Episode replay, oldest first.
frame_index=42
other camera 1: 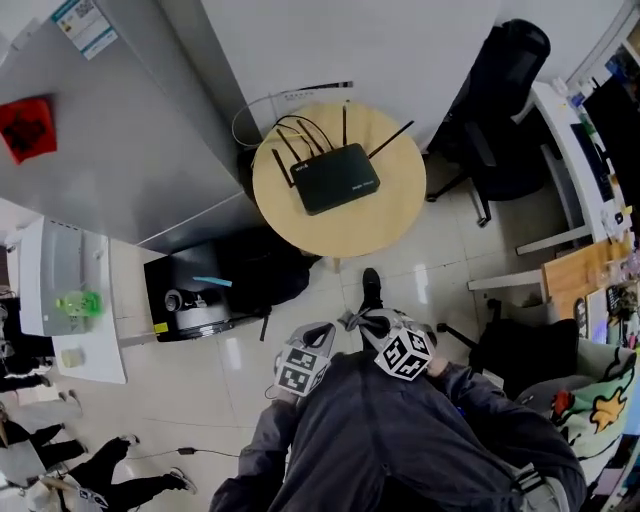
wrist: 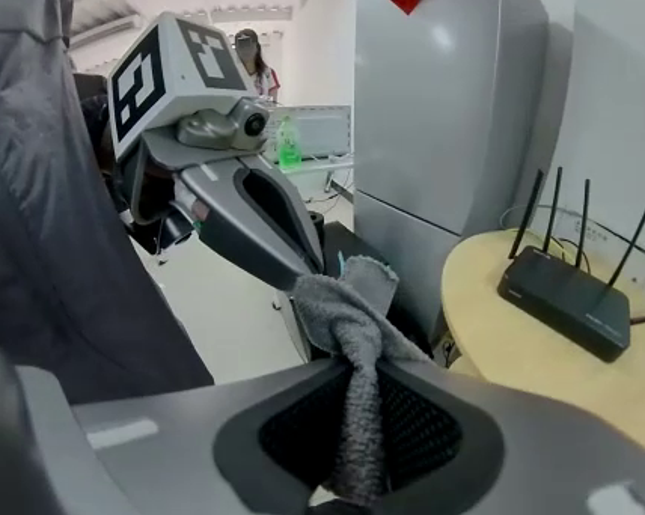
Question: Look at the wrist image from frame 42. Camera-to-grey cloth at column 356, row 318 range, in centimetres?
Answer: 11.3 cm

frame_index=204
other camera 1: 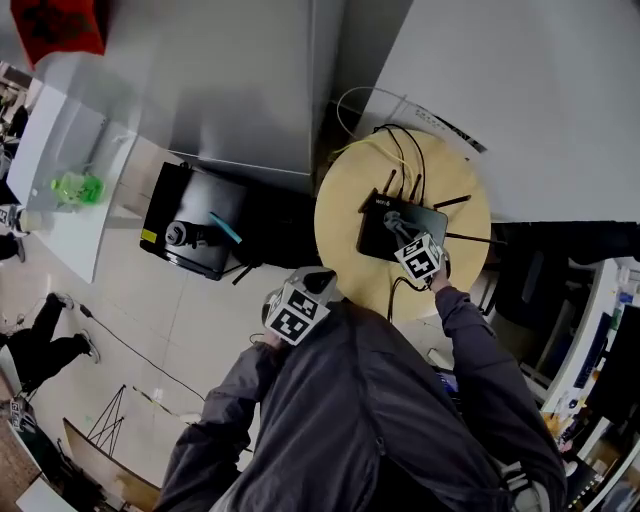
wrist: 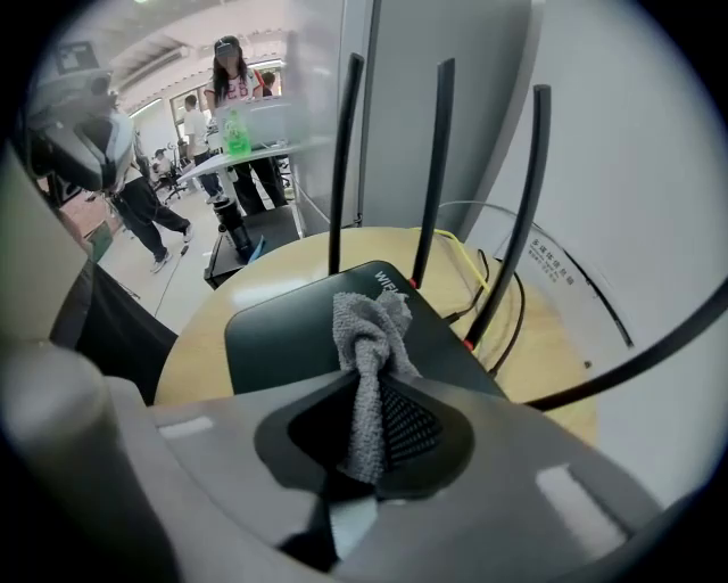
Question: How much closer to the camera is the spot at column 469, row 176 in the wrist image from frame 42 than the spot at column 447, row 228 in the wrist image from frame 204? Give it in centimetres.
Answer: 11.9 cm

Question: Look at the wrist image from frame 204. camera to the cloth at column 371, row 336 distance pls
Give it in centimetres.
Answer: 11.1 cm

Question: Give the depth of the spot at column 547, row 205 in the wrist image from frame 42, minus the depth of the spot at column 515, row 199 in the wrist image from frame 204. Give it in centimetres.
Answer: 24.7 cm

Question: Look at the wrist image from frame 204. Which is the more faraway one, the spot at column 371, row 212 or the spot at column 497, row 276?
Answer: The spot at column 371, row 212

